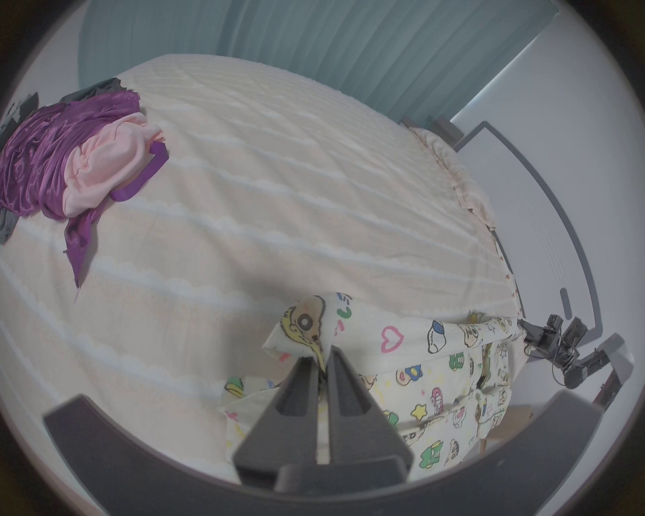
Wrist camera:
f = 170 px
Prompt: Where along the depth axis is the spot at pixel column 287, row 119, counting from the camera?
A) 0.314 meters
B) 0.568 meters
Response: A)

Prompt: distance camera the spot at pixel column 442, row 250
A) 0.172 meters
B) 0.344 meters
Response: B)

Prompt: How much distance separates the camera from the spot at pixel column 426, row 113?
A) 2.138 meters
B) 1.065 meters
C) 1.509 meters
D) 0.752 meters
Response: B)

Prompt: Along the viewing direction, how far away is the spot at pixel column 419, row 138?
A) 0.870 meters
B) 1.819 meters
Response: A)

Prompt: How far is the spot at pixel column 346, row 118 from where the picture was taken?
A) 1.033 meters
B) 0.481 meters
Response: B)

Prompt: Less than 0.77 meters from the camera: is that where the spot at pixel column 419, row 217 is?
A) Yes
B) No
Response: A)

Prompt: Is the spot at pixel column 214, row 285 more than 0.066 meters from where the picture was taken?
A) Yes
B) No
Response: A)

Prompt: The spot at pixel column 419, row 217 to the spot at pixel column 419, row 138, how far?
A) 0.931 meters
B) 0.576 meters
C) 0.356 meters
Response: A)

